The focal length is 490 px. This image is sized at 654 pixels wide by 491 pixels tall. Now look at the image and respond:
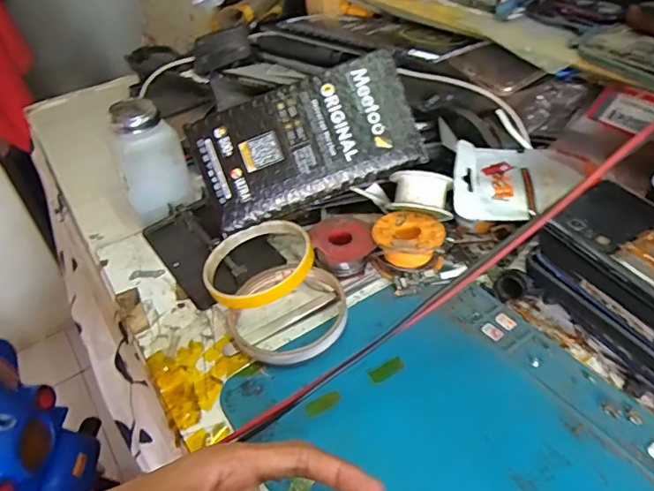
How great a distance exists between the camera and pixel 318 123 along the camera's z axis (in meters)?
0.385

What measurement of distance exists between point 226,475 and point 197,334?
146 millimetres

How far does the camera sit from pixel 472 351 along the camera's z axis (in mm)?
327

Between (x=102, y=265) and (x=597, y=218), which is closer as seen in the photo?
(x=597, y=218)

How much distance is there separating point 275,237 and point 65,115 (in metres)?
0.427

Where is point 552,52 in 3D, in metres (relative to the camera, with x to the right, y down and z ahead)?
(0.152, -0.129, 0.331)

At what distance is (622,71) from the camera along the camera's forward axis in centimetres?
30.0

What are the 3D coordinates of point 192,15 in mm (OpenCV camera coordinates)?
(-225, -385, 828)

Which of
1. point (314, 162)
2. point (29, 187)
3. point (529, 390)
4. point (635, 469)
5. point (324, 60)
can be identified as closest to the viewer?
point (635, 469)

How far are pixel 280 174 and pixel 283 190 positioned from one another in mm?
13

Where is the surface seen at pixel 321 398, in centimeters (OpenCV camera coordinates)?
(-0.3, 9.5, 30.5)

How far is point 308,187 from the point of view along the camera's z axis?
0.390 meters

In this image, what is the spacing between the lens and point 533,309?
34.9 centimetres

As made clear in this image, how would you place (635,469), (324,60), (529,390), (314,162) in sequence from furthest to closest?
(324,60)
(314,162)
(529,390)
(635,469)

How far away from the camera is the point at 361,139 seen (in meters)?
0.385

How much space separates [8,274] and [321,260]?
139.0 centimetres

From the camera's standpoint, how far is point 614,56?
30.0 cm

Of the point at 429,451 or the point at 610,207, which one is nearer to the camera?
the point at 429,451

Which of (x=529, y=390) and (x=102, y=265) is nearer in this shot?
(x=529, y=390)

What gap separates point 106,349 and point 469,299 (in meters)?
0.430

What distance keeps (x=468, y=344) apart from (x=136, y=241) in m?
0.293

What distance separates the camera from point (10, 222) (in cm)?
137.2

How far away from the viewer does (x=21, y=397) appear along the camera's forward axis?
893mm
